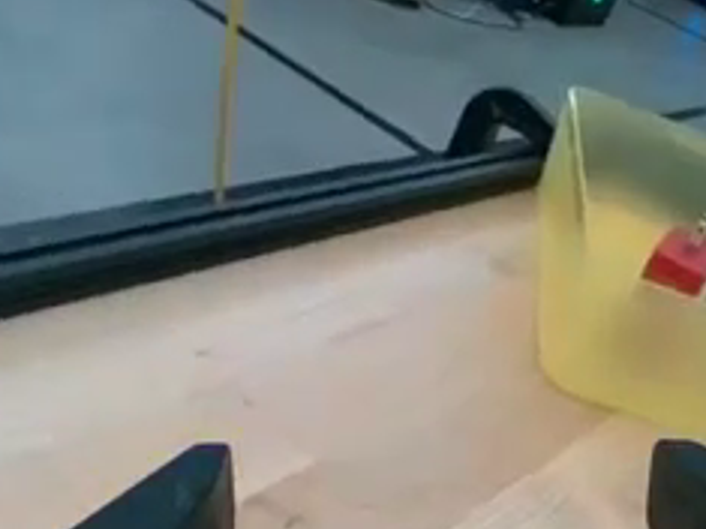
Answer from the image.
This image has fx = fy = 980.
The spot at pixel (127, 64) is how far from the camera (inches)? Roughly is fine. 110 inches.
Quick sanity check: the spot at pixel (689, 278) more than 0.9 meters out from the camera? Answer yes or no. No.
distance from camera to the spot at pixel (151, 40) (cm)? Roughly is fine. 300 centimeters.
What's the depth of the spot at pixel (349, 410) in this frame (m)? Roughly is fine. 0.38 meters.
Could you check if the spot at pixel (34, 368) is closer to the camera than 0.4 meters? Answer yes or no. Yes.
